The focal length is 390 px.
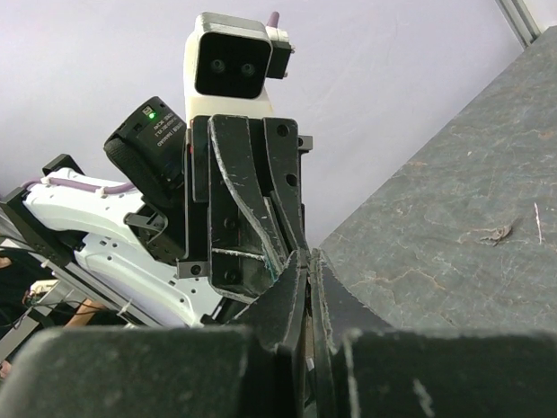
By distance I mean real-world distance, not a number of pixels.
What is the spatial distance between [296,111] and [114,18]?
1.168ft

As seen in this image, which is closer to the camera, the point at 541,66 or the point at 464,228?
the point at 464,228

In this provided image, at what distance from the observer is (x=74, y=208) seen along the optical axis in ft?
1.440

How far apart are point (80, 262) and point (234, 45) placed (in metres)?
0.423

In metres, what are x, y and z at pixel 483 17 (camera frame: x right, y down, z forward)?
(0.430, -0.401, 0.774)

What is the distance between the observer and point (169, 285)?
0.522 meters

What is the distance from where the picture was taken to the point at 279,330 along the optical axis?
7.5 centimetres

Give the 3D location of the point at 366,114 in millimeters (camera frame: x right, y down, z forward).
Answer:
(184, -197, 799)

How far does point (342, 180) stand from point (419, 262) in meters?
0.340

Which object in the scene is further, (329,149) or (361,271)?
(329,149)

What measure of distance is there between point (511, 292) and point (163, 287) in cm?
41.6

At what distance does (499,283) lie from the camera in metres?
0.397

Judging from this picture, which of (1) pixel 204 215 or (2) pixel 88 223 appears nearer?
(1) pixel 204 215

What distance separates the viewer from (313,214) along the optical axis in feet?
2.762

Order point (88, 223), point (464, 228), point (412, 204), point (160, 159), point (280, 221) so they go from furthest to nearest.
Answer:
point (412, 204)
point (464, 228)
point (88, 223)
point (160, 159)
point (280, 221)

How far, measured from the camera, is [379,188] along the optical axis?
2.546 feet

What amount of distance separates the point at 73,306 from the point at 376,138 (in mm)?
712

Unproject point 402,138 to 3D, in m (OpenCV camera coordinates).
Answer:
(0.269, -0.152, 0.821)

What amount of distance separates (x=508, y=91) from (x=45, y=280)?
0.939 metres

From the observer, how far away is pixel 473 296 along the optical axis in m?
0.414

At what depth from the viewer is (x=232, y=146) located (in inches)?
8.56

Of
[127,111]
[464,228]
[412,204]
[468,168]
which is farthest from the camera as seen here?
[127,111]

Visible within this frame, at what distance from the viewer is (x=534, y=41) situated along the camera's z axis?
0.720 meters
